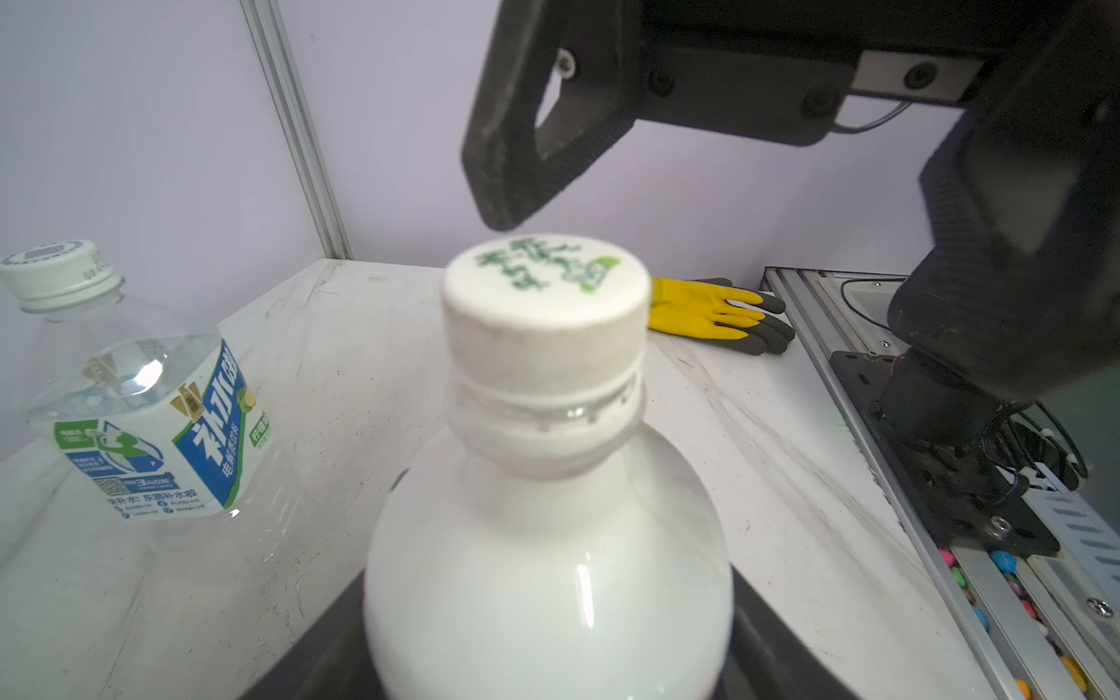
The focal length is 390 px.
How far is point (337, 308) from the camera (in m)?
0.527
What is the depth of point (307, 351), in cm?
45.0
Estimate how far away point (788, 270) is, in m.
0.602
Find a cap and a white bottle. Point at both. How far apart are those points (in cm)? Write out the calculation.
Cap: at (546, 300), depth: about 4.9 cm
White bottle: at (550, 570), depth: about 6.1 cm
Offset in the image plane: about 3.8 cm
Depth offset = 6.1 - 4.9 = 1.2 cm
Distance = sqrt(offset in the image plane^2 + depth offset^2) = sqrt(3.8^2 + 1.2^2) = 4.0 cm
